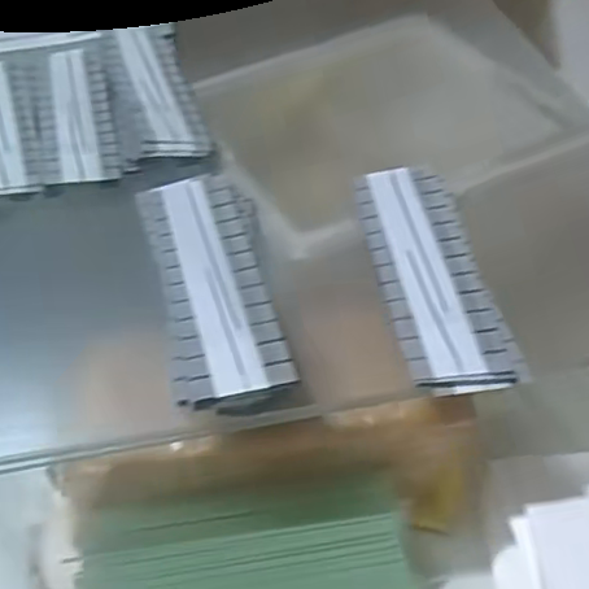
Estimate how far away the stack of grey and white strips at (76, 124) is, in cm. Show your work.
Endpoints: (71, 49), (85, 183)
Actual size ≈ 7.5 cm
Size in pixels = √((85 - 71)² + (183 - 49)²) = 135 px
Focal length ≈ 730 px
Distance from the camera = focal length · actual size / size in pixels = 730 · 7.5 / 135 = 40.6 cm
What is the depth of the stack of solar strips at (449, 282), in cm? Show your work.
Endpoints: (384, 170), (479, 392)
Actual size ≈ 10.5 cm
Size in pixels = √((479 - 384)² + (392 - 170)²) = 241 px
Distance from the camera = focal length · actual size / size in pixels = 730 · 10.5 / 241 = 31.8 cm
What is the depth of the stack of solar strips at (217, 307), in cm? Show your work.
Endpoints: (181, 180), (246, 410)
Actual size ≈ 10.3 cm
Size in pixels = √((246 - 181)² + (410 - 180)²) = 239 px
Distance from the camera = focal length · actual size / size in pixels = 730 · 10.3 / 239 = 31.5 cm
